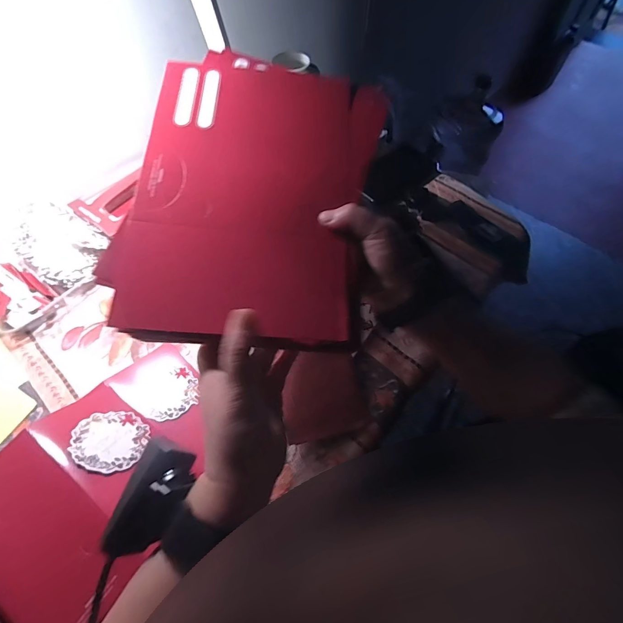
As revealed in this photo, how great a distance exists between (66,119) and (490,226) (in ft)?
2.250

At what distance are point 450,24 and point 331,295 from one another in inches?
55.56

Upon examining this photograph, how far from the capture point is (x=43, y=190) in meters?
0.552

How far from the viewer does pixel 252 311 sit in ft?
0.747

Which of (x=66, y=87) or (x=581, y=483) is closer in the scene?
(x=581, y=483)

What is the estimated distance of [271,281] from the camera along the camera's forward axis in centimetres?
27.5

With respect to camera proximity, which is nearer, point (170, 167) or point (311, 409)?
point (170, 167)

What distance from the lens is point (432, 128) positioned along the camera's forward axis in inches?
58.70

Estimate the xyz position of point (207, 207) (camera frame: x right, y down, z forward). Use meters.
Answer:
(-0.085, -0.086, 0.284)

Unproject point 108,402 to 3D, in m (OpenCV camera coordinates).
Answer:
(-0.233, 0.105, 0.398)

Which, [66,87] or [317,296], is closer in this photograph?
[317,296]

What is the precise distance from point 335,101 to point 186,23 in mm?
391

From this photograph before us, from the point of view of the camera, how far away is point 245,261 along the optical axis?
0.909ft

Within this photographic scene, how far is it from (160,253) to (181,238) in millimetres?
20

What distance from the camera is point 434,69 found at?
1328mm

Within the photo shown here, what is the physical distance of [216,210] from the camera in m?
0.284

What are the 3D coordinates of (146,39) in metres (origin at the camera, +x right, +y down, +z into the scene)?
(-0.258, -0.424, 0.536)

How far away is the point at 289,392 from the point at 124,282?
22.8 centimetres

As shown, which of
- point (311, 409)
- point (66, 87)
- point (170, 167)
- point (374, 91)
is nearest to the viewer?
point (170, 167)

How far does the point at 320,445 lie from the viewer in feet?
1.301

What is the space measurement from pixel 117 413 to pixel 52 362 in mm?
139

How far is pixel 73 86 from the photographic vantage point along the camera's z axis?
52.7 cm

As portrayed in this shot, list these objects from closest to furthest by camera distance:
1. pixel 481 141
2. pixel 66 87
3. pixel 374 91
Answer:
pixel 374 91, pixel 66 87, pixel 481 141
